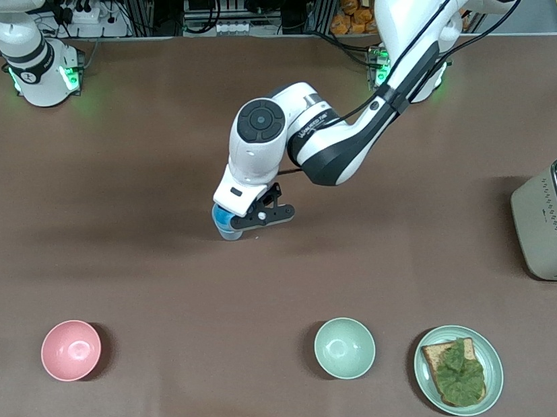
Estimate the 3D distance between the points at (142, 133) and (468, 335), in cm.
97.0
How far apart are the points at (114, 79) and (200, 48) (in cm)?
27.0
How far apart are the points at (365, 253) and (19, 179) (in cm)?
93.2
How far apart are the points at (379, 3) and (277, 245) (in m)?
0.610
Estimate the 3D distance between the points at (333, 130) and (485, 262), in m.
0.690
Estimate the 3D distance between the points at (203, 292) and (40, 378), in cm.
42.1
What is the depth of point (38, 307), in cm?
108.1
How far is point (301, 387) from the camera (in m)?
0.997
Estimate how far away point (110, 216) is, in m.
1.160
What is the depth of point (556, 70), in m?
1.291
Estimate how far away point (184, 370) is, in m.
1.017
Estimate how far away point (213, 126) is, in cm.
123.2
